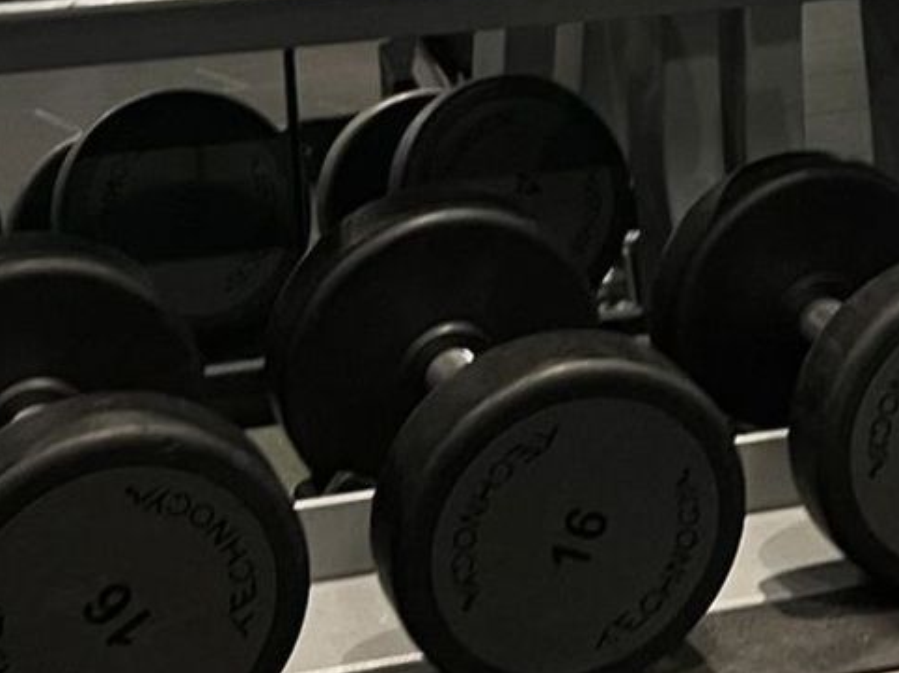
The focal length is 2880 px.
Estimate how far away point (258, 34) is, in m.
1.263
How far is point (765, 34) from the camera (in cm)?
161.8
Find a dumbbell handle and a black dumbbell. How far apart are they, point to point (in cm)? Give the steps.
Dumbbell handle: pixel (25, 401), depth ≈ 128.5 cm
Black dumbbell: pixel (504, 448), depth ≈ 118.8 cm
Offset in the image plane ≈ 21.4 cm
Depth offset = 128.5 − 118.8 = 9.7 cm
Distance = √(offset in the image plane² + depth offset²) = √(21.4² + 9.7²) = 23.5 cm
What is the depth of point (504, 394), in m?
1.184
